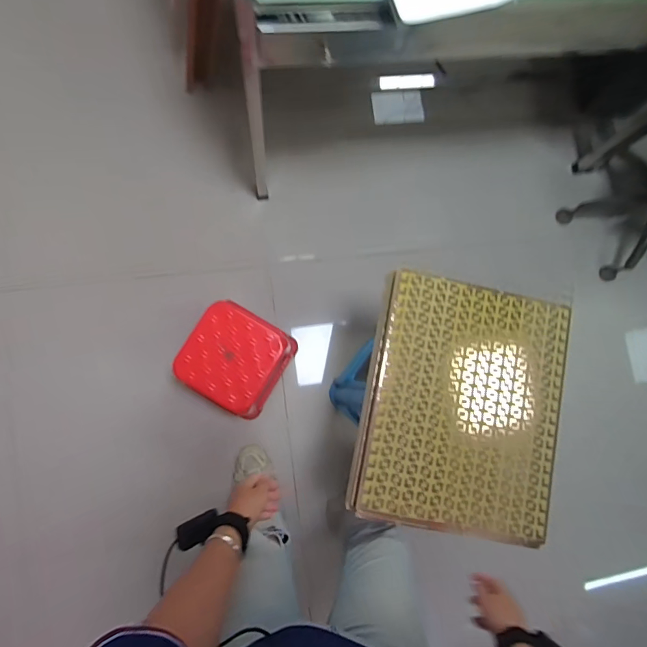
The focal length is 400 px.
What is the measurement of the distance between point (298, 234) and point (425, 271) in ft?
1.880

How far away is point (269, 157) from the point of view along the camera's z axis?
1651mm

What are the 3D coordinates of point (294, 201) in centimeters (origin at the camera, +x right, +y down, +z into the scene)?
(-12.4, -52.1, 171.8)

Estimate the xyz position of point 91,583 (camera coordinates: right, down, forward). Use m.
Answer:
(-0.797, 0.893, 1.387)

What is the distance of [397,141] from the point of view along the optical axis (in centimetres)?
164.0

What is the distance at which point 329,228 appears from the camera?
172.2cm

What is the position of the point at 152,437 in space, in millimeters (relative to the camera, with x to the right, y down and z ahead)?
(-676, 451, 1597)

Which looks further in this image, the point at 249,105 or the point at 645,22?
the point at 645,22

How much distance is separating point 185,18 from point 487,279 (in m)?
1.322

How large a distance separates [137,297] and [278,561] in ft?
4.331

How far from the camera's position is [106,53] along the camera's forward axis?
5.300ft

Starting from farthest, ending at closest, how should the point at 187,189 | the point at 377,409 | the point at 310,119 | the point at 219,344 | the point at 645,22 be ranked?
the point at 187,189 > the point at 310,119 > the point at 645,22 > the point at 219,344 > the point at 377,409

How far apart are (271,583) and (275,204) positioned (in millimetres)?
1415

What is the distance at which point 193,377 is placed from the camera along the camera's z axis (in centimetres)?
102.7

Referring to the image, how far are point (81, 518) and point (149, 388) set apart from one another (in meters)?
0.498

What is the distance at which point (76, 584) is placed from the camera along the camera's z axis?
4.447 ft

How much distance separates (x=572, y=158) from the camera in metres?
1.460

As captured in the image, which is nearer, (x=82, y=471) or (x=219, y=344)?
(x=219, y=344)

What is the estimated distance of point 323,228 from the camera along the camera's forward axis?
173.1 centimetres

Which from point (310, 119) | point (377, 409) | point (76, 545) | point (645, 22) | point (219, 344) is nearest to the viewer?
point (377, 409)

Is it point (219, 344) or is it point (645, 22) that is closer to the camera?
point (219, 344)

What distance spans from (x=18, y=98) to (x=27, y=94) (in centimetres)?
4.9

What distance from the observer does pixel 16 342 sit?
1.460 metres
